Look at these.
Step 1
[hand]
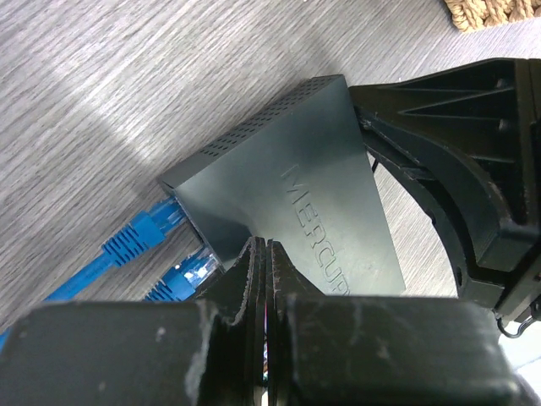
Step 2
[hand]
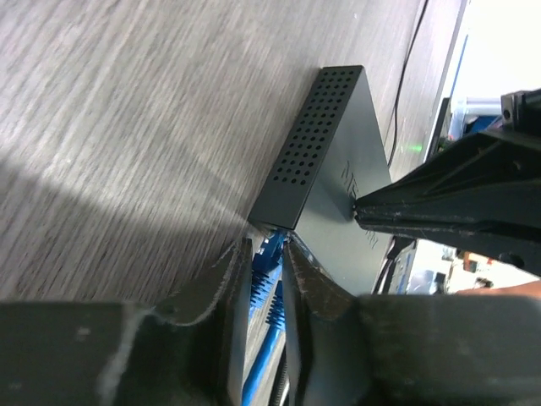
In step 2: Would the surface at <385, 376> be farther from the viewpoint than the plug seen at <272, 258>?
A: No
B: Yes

A

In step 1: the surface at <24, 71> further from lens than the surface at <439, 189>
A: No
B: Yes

A

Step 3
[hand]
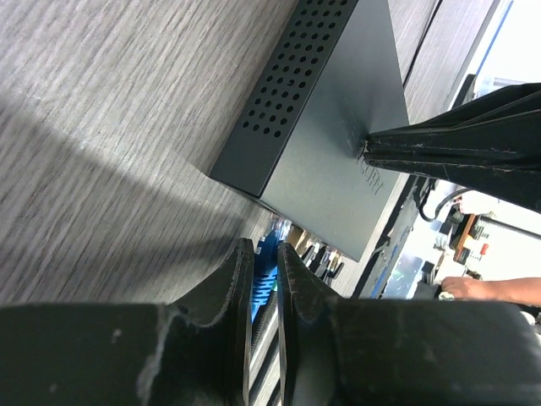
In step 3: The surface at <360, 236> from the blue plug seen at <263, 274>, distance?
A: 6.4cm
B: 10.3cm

B

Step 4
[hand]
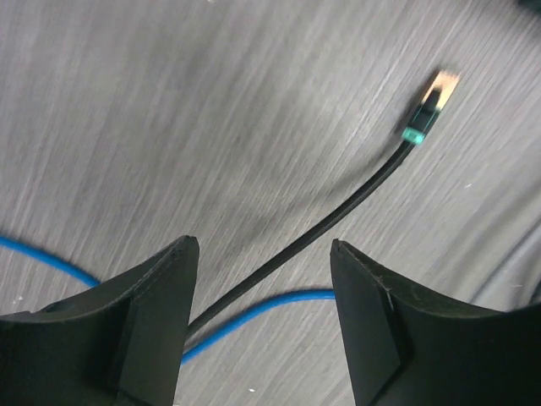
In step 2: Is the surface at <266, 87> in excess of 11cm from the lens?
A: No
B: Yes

B

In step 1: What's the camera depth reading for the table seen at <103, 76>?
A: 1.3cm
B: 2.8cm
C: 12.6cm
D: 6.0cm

C

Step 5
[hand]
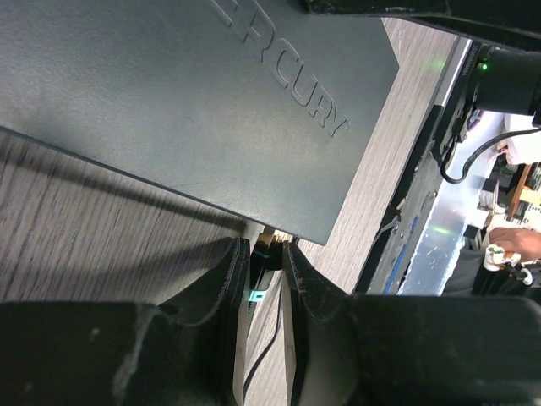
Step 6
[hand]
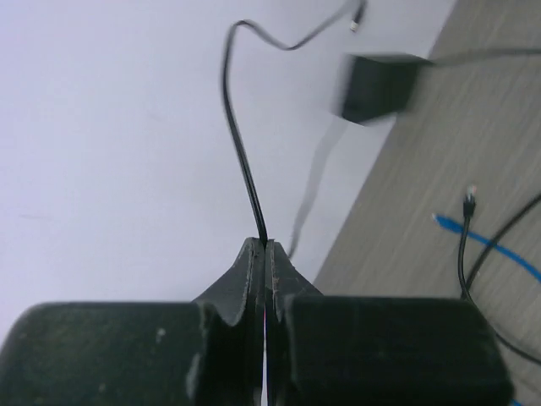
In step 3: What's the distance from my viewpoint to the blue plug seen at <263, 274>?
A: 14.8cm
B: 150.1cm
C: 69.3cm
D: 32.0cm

A

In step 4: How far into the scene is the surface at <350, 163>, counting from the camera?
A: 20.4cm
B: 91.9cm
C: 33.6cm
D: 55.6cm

A

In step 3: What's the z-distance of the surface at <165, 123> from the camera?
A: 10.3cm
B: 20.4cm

A

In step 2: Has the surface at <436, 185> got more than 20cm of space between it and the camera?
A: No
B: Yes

A

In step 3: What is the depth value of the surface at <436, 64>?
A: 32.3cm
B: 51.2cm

A

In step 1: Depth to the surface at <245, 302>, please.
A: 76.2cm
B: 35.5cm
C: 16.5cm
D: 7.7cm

D

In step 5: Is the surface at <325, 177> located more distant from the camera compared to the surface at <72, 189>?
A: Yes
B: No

A

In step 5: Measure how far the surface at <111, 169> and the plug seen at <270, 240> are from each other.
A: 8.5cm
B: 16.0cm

A

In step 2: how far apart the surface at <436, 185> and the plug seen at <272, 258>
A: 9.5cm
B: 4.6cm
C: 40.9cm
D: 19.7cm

A

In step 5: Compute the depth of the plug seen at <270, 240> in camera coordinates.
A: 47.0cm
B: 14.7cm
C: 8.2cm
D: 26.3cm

B

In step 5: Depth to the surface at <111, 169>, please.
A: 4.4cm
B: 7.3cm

B

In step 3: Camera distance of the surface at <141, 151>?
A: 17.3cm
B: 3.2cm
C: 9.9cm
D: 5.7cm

C

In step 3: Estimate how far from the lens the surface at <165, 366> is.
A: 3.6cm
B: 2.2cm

A

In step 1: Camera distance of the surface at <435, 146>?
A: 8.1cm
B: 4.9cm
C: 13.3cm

C

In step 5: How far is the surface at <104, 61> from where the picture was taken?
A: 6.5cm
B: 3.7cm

A

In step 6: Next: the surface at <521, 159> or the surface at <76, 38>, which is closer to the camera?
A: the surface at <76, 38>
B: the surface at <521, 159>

A

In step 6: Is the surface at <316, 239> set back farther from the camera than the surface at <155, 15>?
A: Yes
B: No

A

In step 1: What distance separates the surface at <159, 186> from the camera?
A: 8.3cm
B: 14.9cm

B

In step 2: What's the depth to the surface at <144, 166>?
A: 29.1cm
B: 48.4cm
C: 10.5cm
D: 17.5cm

C

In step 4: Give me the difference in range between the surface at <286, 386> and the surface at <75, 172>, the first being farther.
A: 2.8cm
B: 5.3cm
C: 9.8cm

B

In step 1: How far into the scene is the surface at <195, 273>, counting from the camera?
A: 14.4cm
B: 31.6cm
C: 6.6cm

A

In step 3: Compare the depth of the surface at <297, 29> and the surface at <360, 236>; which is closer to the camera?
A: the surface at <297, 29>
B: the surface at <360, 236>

A

